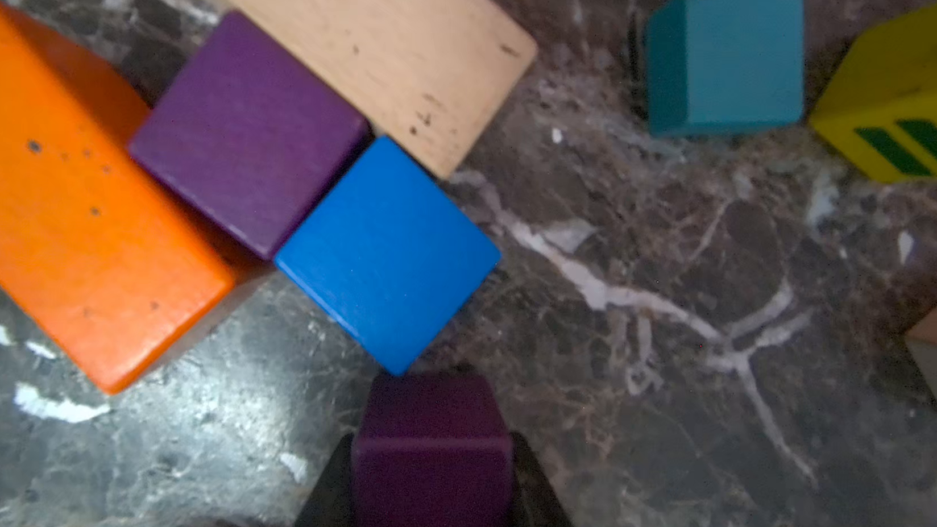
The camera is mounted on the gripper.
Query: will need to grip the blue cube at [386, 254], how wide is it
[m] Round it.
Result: I'd estimate 0.03m.
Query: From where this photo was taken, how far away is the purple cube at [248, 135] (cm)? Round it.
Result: Estimated at 7cm.
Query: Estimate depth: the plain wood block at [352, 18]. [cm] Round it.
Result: Roughly 7cm from the viewpoint.
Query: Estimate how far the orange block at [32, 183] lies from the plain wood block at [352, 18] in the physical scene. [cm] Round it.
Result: That's roughly 6cm.
